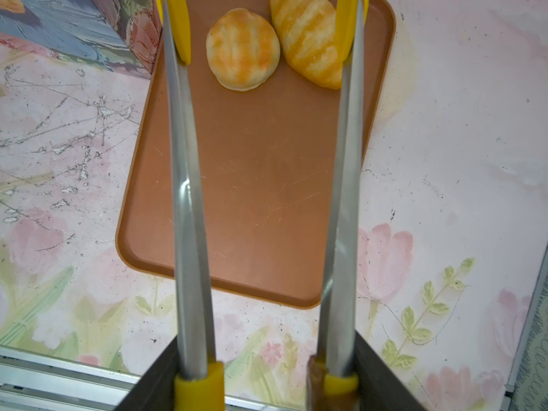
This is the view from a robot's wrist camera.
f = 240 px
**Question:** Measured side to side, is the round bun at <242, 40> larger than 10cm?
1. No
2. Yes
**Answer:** 1.

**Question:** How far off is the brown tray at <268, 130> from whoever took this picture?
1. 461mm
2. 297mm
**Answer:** 2.

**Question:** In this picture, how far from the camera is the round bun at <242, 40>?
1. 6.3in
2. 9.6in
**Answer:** 2.

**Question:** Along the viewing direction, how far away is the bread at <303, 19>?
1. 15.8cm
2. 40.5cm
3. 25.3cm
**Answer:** 3.

